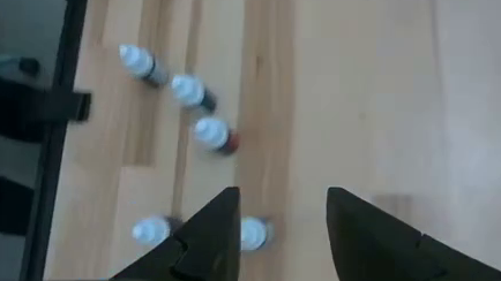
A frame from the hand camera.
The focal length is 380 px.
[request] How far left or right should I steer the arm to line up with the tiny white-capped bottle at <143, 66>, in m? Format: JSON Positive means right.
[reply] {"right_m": -0.082}
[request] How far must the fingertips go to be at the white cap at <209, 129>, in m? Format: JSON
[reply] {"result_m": 0.119}
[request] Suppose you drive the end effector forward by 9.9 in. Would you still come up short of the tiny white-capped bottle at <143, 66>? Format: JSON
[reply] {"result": false}
